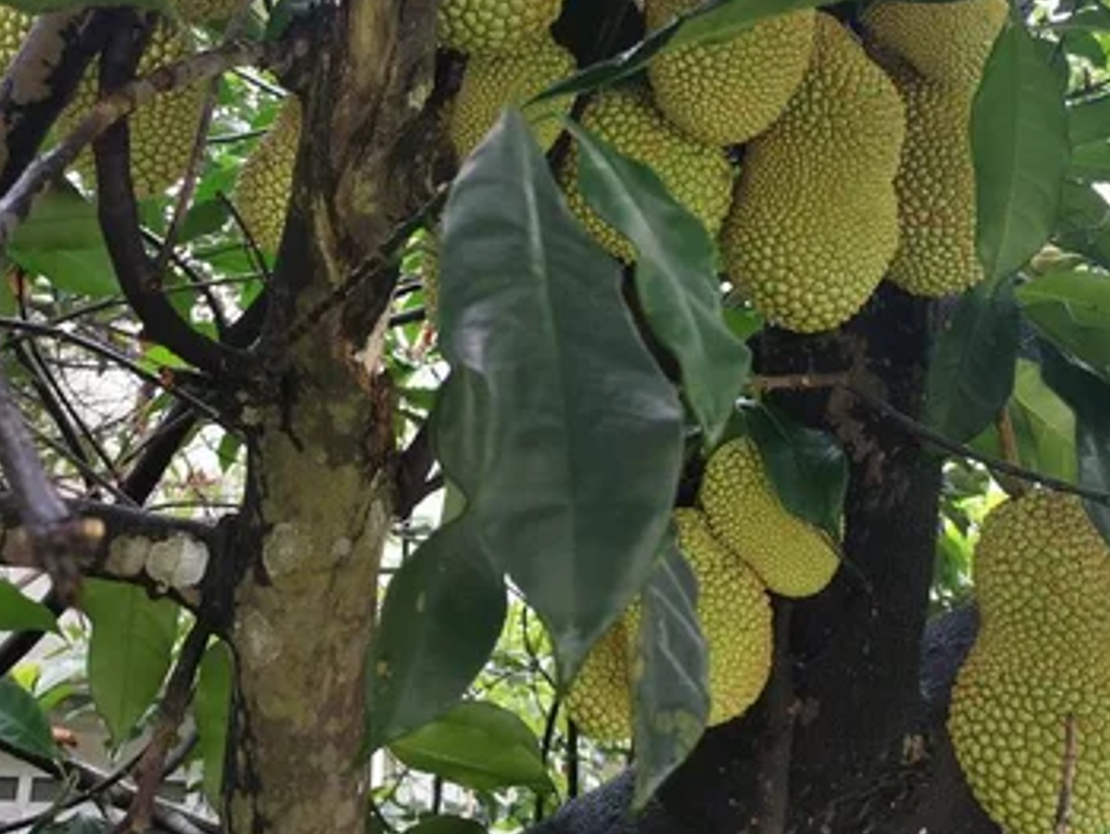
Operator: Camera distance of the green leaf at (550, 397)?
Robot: roughly 1.06m
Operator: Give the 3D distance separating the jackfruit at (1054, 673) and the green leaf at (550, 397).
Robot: roughly 0.84m
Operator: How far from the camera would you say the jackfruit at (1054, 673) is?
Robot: roughly 1.74m
